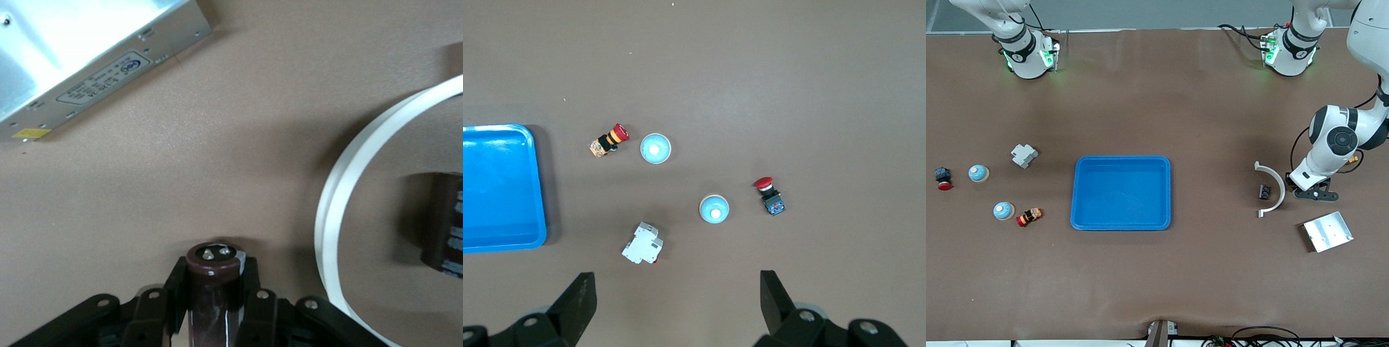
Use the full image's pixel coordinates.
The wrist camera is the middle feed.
If I'm looking through this camera, how far away is the point at column 824, row 43 (m)? Answer: 0.573m.
If I'm looking through this camera, how far away is the point at column 555, row 25 (m)? Answer: 0.557m.
Compute the depth of the bells at pixel column 655, row 149 in camera coordinates. Report lengths in m. Answer: 0.560m.
What's the distance to the point at column 875, row 103 from the camera position (m)? Answer: 0.592m.
The point at column 622, row 88 is how far from the camera (m)? Answer: 0.578m.
